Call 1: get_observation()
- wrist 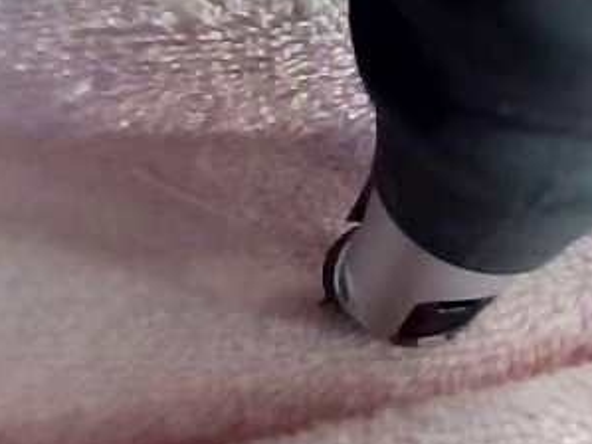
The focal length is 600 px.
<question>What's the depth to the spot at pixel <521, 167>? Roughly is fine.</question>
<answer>8cm</answer>
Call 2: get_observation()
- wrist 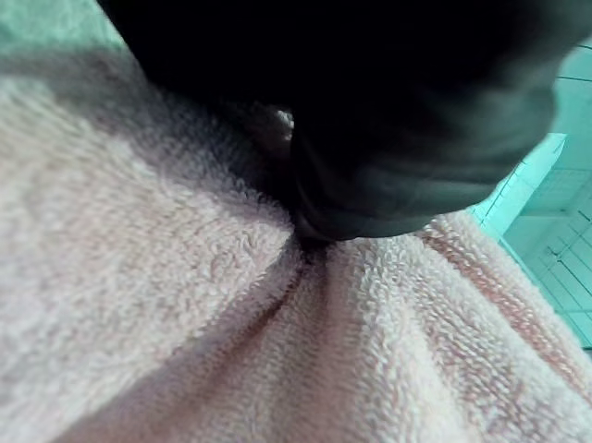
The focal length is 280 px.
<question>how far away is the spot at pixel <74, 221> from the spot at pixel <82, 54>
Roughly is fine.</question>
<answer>5cm</answer>
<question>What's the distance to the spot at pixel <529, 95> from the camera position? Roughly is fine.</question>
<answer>6cm</answer>
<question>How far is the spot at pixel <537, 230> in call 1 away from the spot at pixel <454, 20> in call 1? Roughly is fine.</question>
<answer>4cm</answer>
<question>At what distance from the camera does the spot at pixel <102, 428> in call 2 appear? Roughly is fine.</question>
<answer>7cm</answer>
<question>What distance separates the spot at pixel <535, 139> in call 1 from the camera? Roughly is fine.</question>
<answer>8cm</answer>
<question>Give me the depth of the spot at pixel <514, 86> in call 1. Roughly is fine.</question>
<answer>7cm</answer>
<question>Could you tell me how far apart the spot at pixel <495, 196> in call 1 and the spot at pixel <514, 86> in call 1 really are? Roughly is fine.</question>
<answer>2cm</answer>
